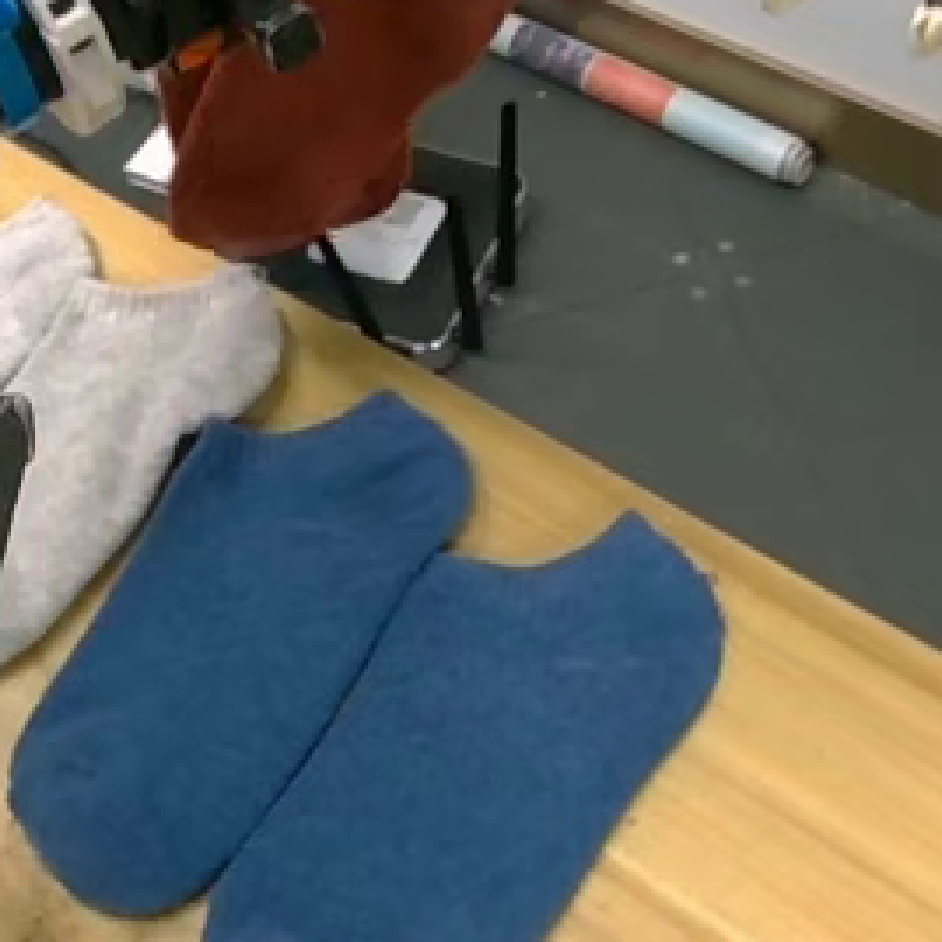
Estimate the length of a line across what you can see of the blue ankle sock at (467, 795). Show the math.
Real span ≈ 7.4 cm
Endpoints: (344, 712), (582, 873)
Apparent span = √((582 - 344)² + (873 - 712)²) = 287 px
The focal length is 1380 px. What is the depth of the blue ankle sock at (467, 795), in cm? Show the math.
Distance = focal length · real span / apparent span = 1380 · 7.4 / 287 = 35.6 cm
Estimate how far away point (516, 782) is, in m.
0.35
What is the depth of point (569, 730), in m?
0.36
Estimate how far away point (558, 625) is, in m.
0.38
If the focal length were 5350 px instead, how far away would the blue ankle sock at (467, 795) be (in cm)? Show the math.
Distance = focal length · real span / apparent span = 5350 · 7.4 / 287 = 137.9 cm
